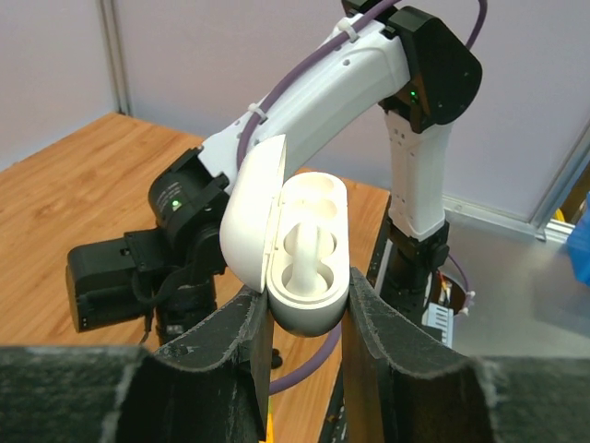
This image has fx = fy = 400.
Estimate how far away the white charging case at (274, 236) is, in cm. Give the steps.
True span ≈ 3.9 cm
Edges: (220, 236), (348, 236)
Span in the image = 348 - 220 = 128 px
Depth = focal length · true span / span in the image = 400 · 3.9 / 128 = 12.2 cm
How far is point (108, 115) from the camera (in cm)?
95.3
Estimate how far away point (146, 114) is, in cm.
101.8
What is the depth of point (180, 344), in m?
0.076
